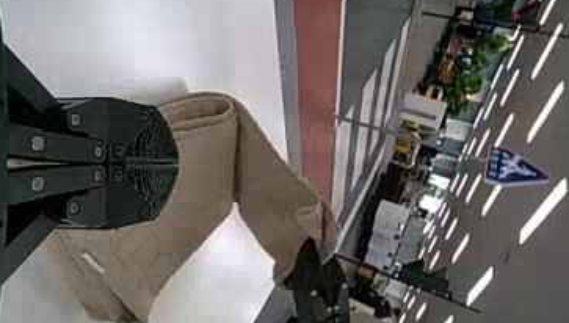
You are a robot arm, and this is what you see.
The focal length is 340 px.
nearer the camera, pixel column 306, row 93 or pixel column 441, row 104: pixel column 306, row 93
pixel column 383, row 43 distance to camera (metres): 4.8
pixel column 547, row 264 range from camera (metres): 4.0
measured depth of pixel column 259, row 297 (metres): 0.8
viewer distance to pixel column 561, row 99 (metres): 5.4
distance pixel column 441, row 104 to pixel column 259, row 297 (metres): 7.4
